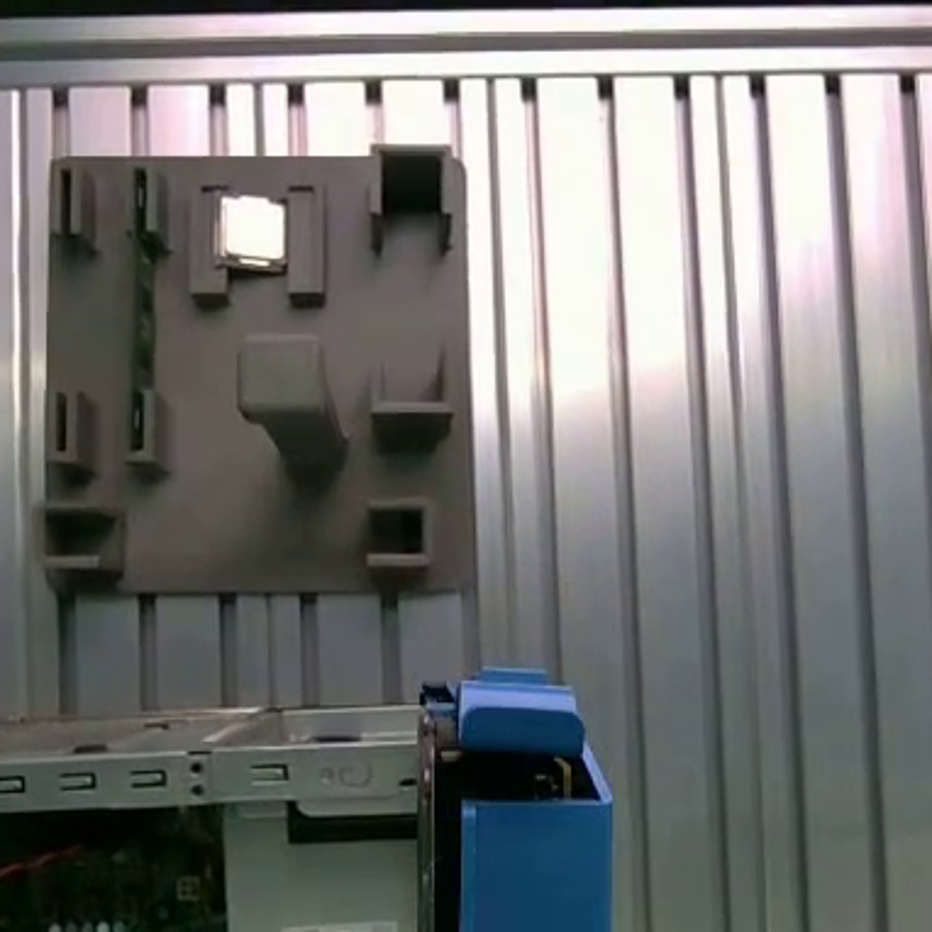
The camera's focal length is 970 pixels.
Input: Would the grey fixture tray seen at <259, 315> go between two walls 4.4 inches apart? (Y/N)
Output: N
